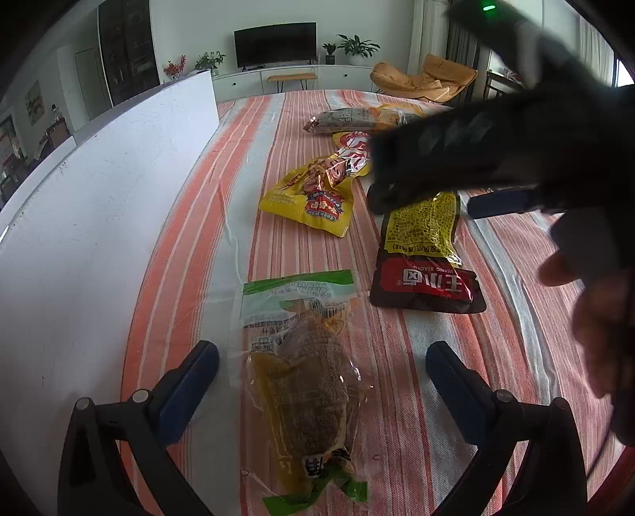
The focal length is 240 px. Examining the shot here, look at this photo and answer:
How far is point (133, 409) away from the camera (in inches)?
2.10

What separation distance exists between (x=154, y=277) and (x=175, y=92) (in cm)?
18.3

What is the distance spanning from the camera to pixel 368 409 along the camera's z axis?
0.095 m

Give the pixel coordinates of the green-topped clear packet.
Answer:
(306, 381)

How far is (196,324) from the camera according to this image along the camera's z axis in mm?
120

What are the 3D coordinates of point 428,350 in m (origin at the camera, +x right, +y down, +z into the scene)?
(0.051, 0.037, 0.105)

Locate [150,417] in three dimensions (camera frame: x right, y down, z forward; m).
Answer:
(-0.055, 0.046, 0.054)

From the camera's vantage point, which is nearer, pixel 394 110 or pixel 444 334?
pixel 444 334

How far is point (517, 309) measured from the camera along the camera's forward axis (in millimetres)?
121

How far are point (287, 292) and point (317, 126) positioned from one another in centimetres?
22.2

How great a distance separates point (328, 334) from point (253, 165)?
0.191 m

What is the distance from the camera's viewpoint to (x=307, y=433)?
0.072 meters

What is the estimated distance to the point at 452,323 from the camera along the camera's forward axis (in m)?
0.119

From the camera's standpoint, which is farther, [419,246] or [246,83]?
[246,83]

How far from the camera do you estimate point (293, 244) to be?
0.503 ft

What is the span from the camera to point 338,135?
238mm

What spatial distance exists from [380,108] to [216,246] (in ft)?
0.935

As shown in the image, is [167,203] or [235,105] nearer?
[167,203]
